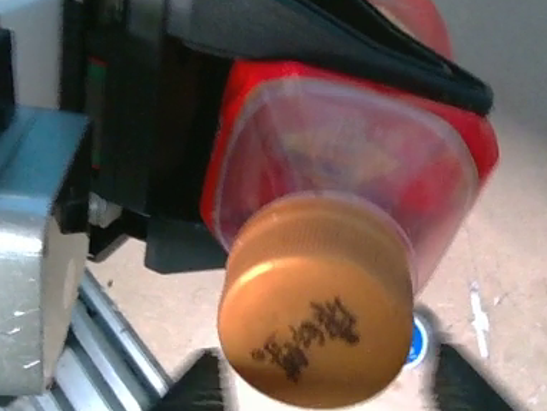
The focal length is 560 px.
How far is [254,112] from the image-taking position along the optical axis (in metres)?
0.113

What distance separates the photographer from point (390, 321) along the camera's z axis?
7.9 centimetres

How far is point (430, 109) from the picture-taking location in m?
0.116

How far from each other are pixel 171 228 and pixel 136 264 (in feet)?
0.772

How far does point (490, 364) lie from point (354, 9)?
20.5cm

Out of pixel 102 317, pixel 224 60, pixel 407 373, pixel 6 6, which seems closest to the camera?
pixel 6 6

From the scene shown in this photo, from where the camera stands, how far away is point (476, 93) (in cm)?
12.3

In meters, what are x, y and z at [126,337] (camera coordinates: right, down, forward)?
(-0.094, 0.085, 0.374)

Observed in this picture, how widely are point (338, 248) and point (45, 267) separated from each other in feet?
0.145

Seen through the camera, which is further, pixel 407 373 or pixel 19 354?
pixel 407 373

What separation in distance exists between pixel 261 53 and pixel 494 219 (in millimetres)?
207

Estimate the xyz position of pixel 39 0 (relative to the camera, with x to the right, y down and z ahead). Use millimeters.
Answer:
(-51, -45, 124)

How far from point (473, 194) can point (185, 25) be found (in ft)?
0.237

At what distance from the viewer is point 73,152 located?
0.098 metres

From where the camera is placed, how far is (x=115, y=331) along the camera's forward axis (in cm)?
38.0

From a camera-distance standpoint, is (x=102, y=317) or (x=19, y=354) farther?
(x=102, y=317)

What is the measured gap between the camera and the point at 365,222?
8.4 centimetres

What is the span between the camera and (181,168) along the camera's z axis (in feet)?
0.493

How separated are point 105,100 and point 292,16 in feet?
0.161

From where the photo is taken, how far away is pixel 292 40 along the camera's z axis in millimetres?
120

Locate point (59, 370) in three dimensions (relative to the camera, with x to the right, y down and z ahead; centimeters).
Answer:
(-14.2, 11.0, 39.0)

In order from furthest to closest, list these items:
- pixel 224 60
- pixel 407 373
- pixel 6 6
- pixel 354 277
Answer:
pixel 407 373 → pixel 224 60 → pixel 6 6 → pixel 354 277
